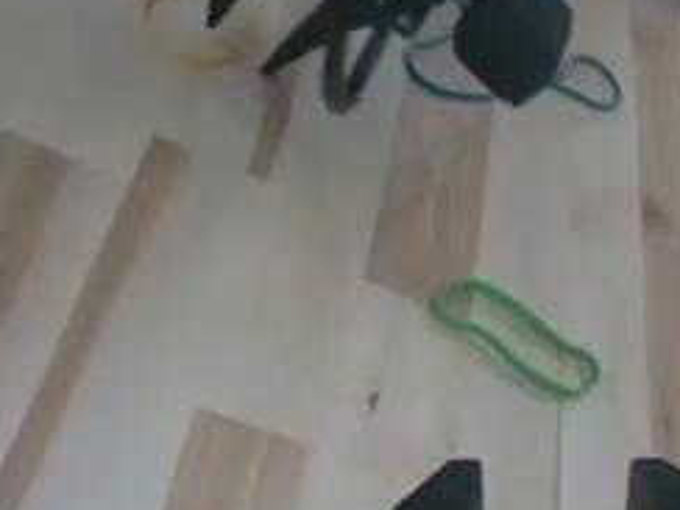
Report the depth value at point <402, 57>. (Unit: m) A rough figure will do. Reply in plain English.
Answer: In camera coordinates, point <402, 57> has a depth of 0.44 m.
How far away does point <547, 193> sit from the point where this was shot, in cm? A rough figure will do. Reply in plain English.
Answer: The z-distance from the camera to point <547, 193> is 42 cm.
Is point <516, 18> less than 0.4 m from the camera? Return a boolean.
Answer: true
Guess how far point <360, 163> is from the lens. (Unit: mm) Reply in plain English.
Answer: From the lens, point <360, 163> is about 382 mm away.
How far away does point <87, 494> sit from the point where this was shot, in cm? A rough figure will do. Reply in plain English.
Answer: The z-distance from the camera to point <87, 494> is 26 cm.
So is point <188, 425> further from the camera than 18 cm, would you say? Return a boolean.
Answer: true
